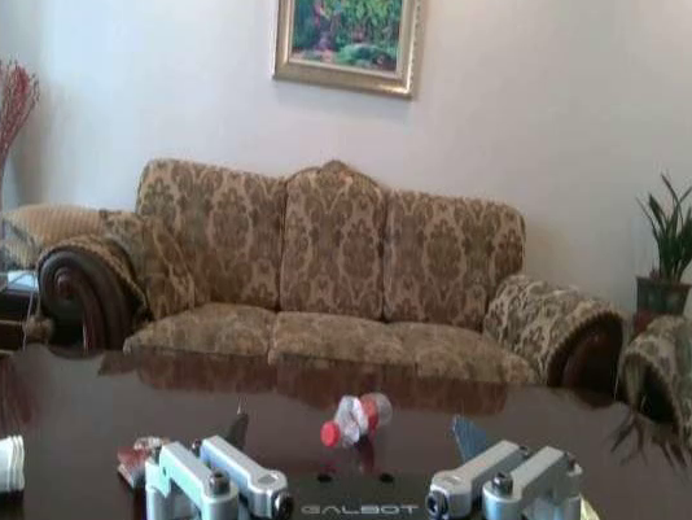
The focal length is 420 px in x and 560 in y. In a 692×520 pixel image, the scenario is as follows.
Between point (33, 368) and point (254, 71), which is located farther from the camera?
point (254, 71)

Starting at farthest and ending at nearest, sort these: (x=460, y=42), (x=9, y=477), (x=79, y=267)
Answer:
1. (x=460, y=42)
2. (x=79, y=267)
3. (x=9, y=477)

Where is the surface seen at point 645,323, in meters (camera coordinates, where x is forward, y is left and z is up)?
(2.392, -1.653, -0.266)

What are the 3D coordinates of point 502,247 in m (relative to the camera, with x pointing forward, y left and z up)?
(2.290, -0.827, 0.049)

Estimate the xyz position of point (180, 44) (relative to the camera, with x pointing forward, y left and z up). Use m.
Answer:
(2.371, 0.933, 0.907)

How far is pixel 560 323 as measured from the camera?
1738mm

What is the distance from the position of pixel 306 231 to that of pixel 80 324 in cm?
108.2

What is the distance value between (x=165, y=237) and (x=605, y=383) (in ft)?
6.29

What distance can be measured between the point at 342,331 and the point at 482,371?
57.3cm

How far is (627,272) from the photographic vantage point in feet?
8.99

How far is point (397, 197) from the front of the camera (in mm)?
2310

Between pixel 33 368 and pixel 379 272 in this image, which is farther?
pixel 379 272

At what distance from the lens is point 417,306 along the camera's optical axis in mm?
2197

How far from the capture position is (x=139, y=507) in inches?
22.60

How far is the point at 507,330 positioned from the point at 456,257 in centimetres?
38.9

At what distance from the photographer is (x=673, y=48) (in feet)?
8.87

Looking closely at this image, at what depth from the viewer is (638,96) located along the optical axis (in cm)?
269.4

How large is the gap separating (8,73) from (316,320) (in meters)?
1.99

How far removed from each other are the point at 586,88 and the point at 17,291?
3065 millimetres

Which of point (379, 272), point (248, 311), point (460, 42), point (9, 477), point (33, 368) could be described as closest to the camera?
point (9, 477)

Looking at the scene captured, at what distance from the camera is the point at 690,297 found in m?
2.80

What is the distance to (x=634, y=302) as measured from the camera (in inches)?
107.47

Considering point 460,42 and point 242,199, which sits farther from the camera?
point 460,42
